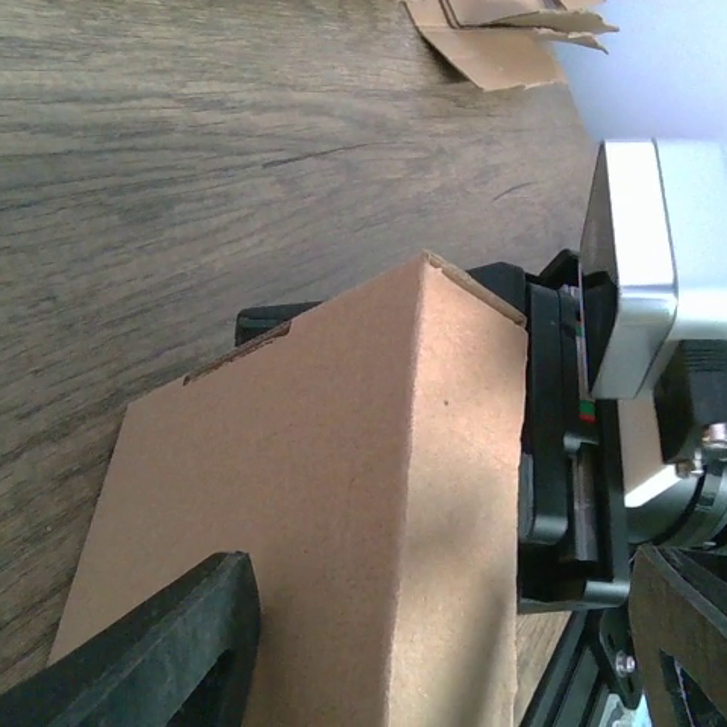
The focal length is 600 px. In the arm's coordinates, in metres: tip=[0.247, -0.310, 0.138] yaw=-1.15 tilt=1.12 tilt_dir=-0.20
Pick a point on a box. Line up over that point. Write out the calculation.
Box: pixel (346, 450)
Spot straight below the gripper: (104, 596)
Error right in the picture ≈ -0.013 m (measured in the arm's xy plane; from this camera angle, the point appears right of the landing spot)
Error up in the picture ≈ 0.021 m
Picture right, in the arm's axes = (cos(yaw), sin(yaw)) = (cos(-1.15), sin(-1.15)) = (0.408, -0.913)
Picture up, in the arm's axes = (-sin(yaw), cos(yaw)) = (0.913, 0.408)
Move = error right × picture right + error up × picture up = -0.013 × (0.408, -0.913) + 0.021 × (0.913, 0.408) = (0.014, 0.020) m
Target = tip + move = (0.247, -0.310) + (0.014, 0.020) = (0.261, -0.290) m
Length of the move = √(0.014² + 0.020²) = 0.024 m
Lined up before moving (within 0.02 m)? 0.024 ≥ 0.02, so no
